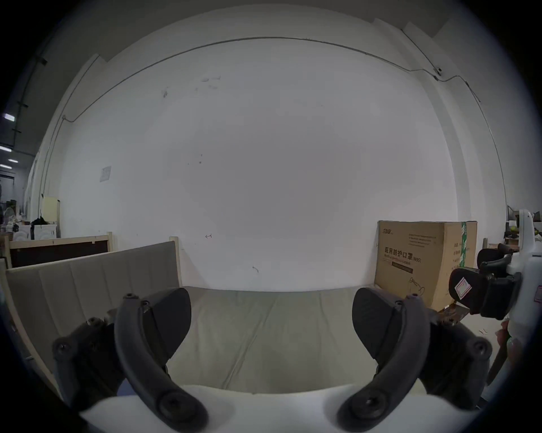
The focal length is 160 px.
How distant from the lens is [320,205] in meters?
1.061

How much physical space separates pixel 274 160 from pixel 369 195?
75.1 cm

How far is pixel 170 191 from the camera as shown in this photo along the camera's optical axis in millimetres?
1077

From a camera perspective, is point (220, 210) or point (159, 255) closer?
point (159, 255)

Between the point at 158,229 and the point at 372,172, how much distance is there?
1.733 metres

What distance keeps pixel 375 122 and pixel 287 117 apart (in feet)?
2.578

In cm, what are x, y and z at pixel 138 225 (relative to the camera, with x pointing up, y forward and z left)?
(-6.7, 107.9, 114.3)

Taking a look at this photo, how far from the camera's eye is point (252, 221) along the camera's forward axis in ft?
3.496

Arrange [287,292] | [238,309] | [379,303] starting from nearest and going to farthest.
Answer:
1. [379,303]
2. [238,309]
3. [287,292]

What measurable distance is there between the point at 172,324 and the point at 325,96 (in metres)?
1.575

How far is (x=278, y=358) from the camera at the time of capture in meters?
0.431

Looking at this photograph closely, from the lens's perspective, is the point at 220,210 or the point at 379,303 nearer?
the point at 379,303

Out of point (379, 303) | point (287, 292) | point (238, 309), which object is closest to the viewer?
point (379, 303)

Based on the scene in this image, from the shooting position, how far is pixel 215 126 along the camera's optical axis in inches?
42.42

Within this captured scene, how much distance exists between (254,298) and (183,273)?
1.918 ft

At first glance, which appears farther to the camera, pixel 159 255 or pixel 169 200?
pixel 169 200

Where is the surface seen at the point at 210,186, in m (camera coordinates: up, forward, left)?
(0.219, 1.072, 0.428)

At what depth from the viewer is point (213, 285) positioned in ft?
3.484

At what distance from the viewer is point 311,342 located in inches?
19.97

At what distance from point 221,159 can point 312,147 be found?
0.659 metres

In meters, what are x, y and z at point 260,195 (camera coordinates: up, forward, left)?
(0.145, 1.067, 0.075)

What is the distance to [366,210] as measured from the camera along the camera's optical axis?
105.5 centimetres

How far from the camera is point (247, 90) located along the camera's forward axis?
1.080 m
